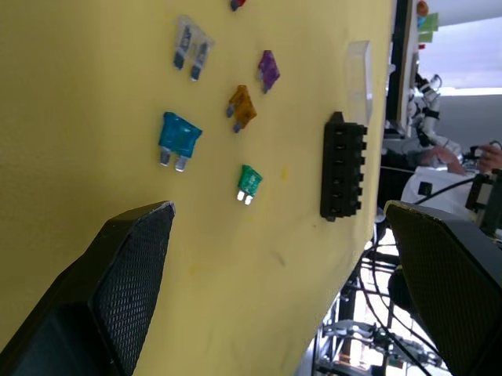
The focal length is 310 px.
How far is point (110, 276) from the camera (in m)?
0.062
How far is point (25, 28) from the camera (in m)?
0.070
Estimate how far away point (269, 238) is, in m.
0.195
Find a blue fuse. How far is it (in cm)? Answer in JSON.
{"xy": [178, 135], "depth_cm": 11.6}
